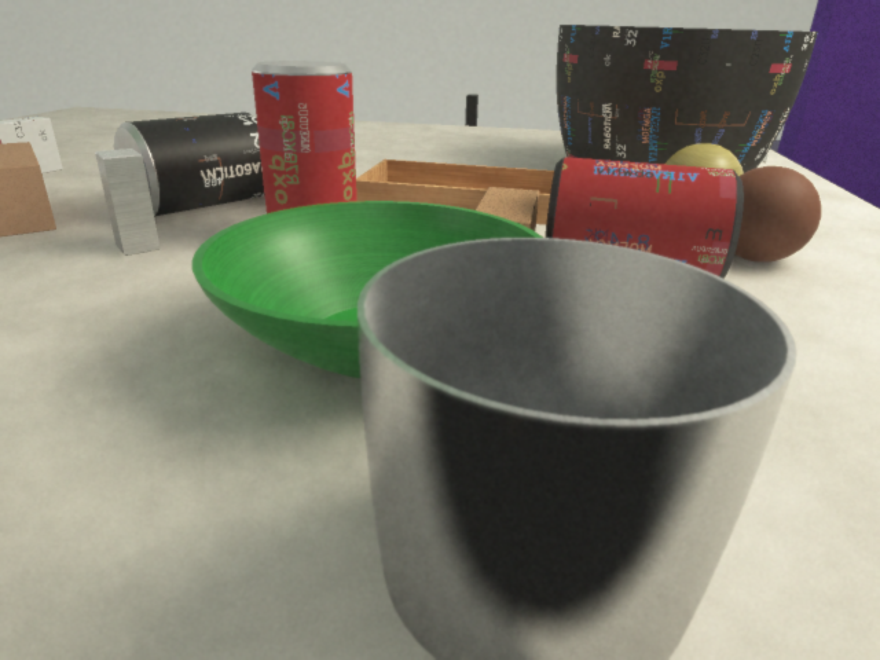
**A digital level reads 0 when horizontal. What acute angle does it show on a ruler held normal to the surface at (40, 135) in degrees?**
0°

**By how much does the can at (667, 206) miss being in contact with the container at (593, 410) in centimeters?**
17.1 cm

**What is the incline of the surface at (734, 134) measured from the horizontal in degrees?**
77°

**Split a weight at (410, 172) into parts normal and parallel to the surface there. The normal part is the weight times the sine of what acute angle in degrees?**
0°

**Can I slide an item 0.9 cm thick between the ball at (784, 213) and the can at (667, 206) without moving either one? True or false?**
true

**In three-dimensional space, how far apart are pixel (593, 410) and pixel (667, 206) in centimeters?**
18.7 cm

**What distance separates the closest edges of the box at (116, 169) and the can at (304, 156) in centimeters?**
7.5 cm

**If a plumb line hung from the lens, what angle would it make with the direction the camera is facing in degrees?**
63°

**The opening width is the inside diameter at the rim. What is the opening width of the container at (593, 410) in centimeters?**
10.0 cm

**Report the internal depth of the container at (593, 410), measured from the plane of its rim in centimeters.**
8.0 cm

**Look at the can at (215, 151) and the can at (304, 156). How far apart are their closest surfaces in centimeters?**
6.7 cm

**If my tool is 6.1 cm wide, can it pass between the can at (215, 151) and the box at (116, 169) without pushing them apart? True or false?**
false

